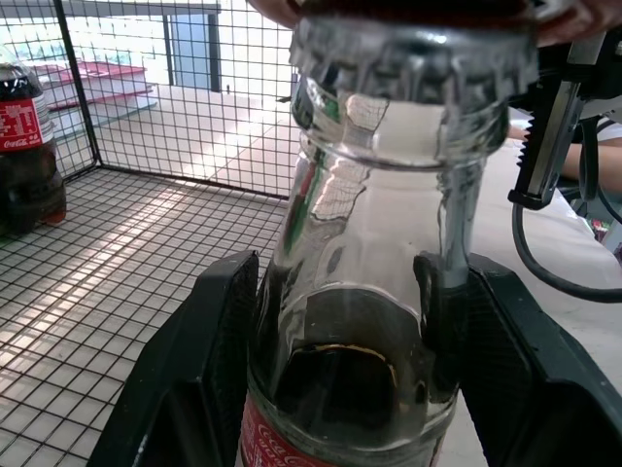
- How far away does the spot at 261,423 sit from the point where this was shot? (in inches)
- ~3.3in
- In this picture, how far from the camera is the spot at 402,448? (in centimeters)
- ~7.7cm
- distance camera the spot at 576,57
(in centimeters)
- ~12.9cm
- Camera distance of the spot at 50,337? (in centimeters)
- ~21.1cm
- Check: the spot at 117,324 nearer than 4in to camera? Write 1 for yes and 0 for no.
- 0
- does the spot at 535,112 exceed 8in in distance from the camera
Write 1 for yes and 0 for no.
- 0
